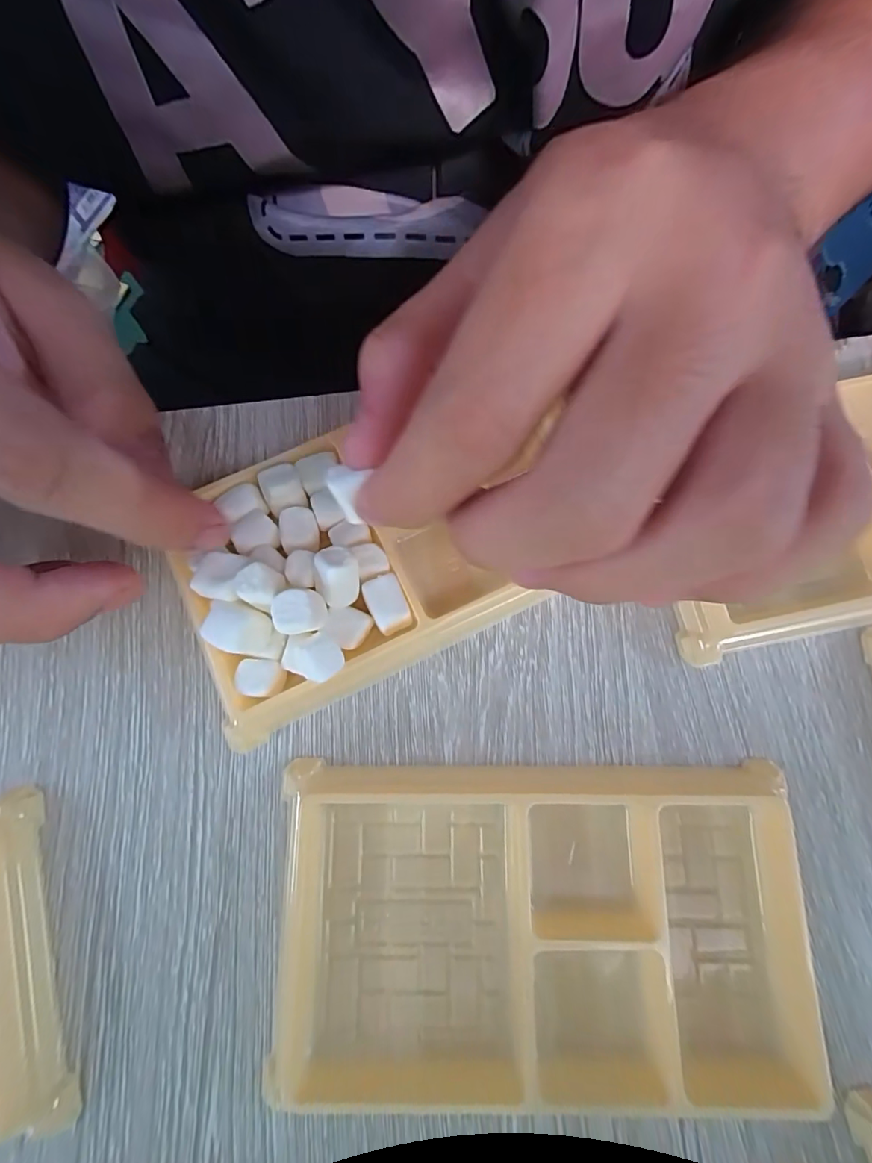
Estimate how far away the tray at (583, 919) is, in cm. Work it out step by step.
Endpoints: (281, 933), (810, 940)
Actual span: about 13.5 cm
Span in the image = sqrt((810 - 281)^2 + (940 - 933)^2) = 529 px
Focal length: about 480 px
Depth = focal length * actual span / span in the image = 480 * 13.5 / 529 = 12.2 cm
